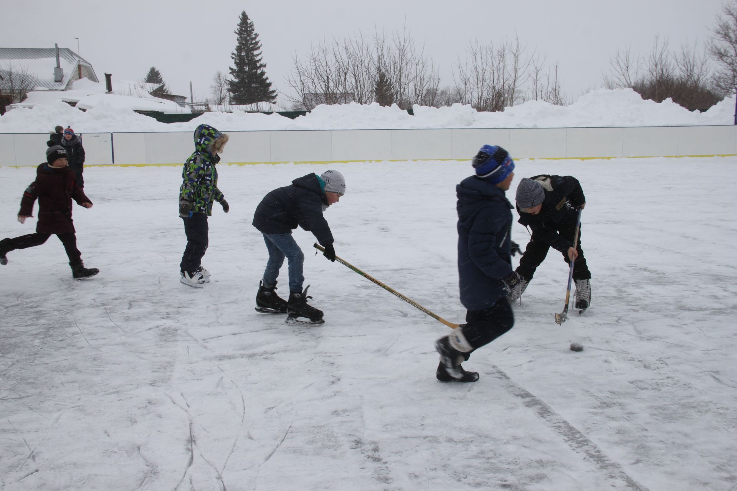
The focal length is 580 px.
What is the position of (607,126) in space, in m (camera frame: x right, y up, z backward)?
(7.61, 3.80, -18.42)

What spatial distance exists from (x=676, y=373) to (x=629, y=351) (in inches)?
13.8

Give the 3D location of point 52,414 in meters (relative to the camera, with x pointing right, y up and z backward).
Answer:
(-1.46, -0.78, -2.67)

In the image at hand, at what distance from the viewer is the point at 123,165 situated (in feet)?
54.6

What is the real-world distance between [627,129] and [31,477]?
18.2 m

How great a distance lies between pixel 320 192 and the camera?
11.8 feet

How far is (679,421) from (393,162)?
1477cm

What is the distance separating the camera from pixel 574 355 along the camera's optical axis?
3.35 meters

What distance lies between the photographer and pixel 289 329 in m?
3.91

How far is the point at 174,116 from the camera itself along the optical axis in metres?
22.1

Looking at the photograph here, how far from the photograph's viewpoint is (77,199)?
5.31m

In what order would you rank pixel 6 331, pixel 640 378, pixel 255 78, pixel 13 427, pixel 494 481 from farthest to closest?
pixel 255 78, pixel 6 331, pixel 640 378, pixel 13 427, pixel 494 481

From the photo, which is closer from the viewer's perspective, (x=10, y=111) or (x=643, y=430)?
(x=643, y=430)

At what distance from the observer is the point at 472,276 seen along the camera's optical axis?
2.81m

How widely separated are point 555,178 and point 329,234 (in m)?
1.62

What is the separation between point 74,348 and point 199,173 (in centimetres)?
174

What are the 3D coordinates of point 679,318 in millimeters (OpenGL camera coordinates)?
(2135, -504, -3959)

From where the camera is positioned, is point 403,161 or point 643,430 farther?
point 403,161

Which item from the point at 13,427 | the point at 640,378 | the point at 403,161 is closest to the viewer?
the point at 13,427

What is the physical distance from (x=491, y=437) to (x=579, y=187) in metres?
2.27

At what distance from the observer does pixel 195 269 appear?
4.96 metres

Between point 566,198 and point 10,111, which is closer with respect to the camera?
point 566,198

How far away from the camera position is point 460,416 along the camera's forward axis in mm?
2629
